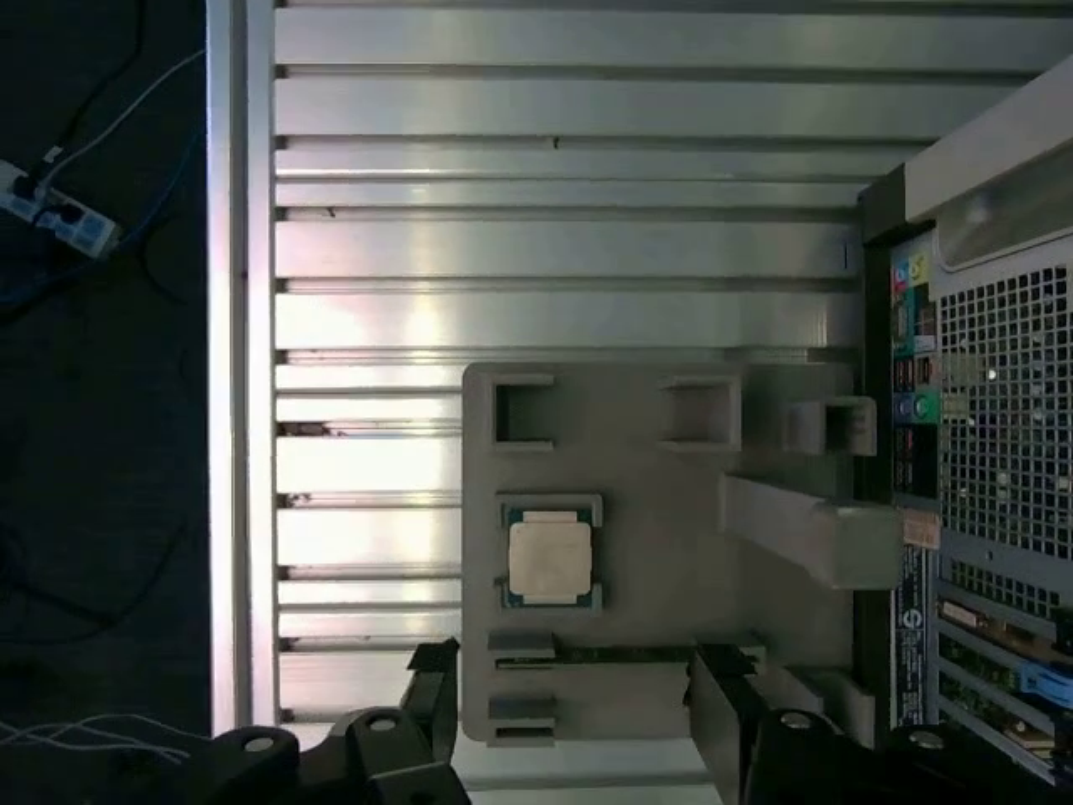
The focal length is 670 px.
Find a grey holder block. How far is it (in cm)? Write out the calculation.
Pixel: (840, 423)
Endpoints: (785, 425), (876, 425)
Span in the image = 876 - 785 = 91 px
Real span ≈ 4.5 cm
Distance = focal length × real span / span in the image = 670 × 4.5 / 91 = 33.1 cm
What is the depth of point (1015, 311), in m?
0.27
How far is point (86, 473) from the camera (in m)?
1.15
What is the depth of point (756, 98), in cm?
37.1
